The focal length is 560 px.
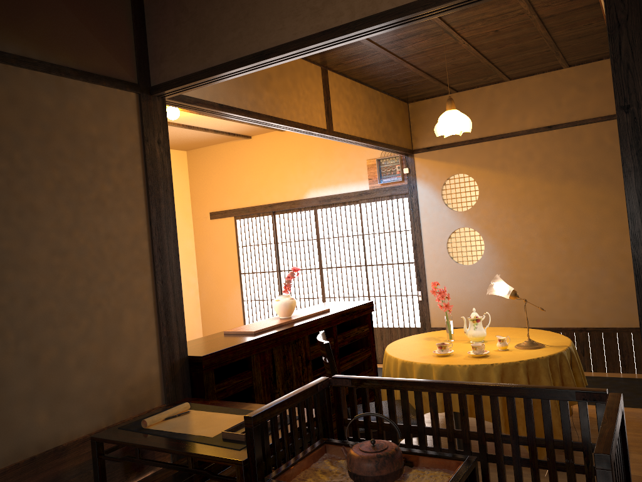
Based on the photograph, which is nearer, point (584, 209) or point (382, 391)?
point (382, 391)

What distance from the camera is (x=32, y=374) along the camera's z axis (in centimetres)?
239

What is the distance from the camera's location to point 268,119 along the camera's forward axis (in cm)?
403

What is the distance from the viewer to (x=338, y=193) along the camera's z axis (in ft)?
22.8

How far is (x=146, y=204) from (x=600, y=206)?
4.41 meters

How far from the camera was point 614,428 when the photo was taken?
158 cm

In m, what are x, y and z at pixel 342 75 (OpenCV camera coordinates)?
(0.19, -1.36, 5.09)

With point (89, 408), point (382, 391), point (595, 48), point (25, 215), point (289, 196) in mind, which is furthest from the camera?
point (289, 196)

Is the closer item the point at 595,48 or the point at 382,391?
the point at 382,391

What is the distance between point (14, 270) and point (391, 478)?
68.9 inches

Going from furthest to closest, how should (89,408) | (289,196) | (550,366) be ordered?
(289,196)
(550,366)
(89,408)

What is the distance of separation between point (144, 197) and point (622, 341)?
4.70 m

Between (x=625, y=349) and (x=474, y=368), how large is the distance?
2762 mm

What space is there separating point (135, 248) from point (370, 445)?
5.41 ft

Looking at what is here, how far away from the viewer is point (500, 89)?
590 centimetres

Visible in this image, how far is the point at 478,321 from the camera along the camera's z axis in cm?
407

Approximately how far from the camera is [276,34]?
104 inches

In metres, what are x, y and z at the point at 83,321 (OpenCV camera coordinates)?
(-1.12, 0.45, 2.62)

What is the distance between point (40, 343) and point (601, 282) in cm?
499

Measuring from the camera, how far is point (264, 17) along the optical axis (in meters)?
2.69

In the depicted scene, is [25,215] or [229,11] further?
[229,11]

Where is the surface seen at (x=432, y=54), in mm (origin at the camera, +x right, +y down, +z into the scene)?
(958, -1460, 4760)

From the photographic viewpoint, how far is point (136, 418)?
2.68 m
